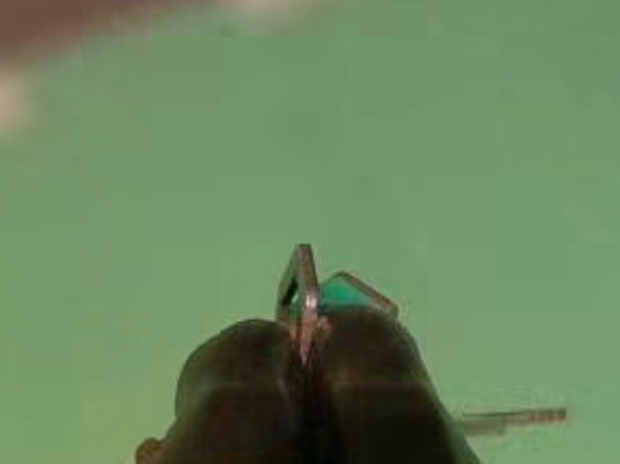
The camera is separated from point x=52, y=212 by 31.4 centimetres.
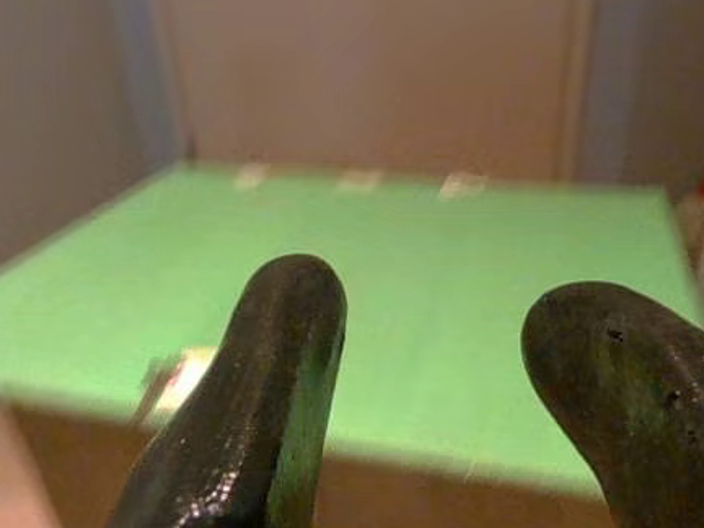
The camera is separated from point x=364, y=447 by 38.7 centimetres.
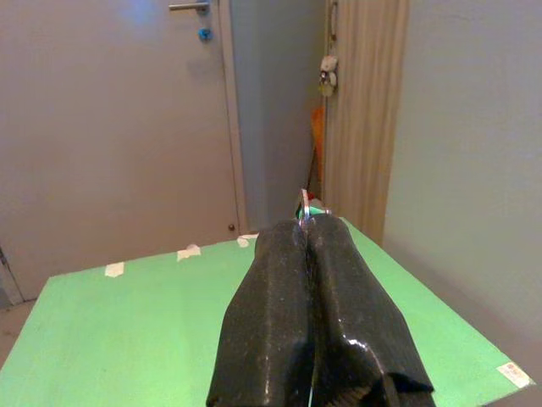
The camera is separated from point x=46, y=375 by 42.5 centimetres.
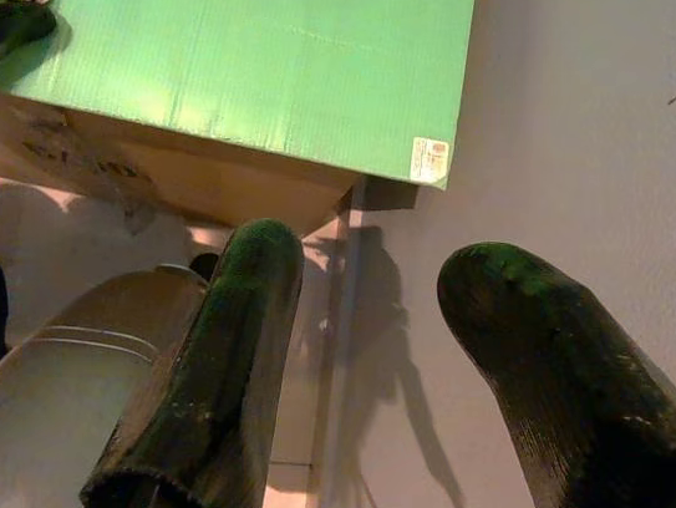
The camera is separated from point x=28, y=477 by 14.5 centimetres.
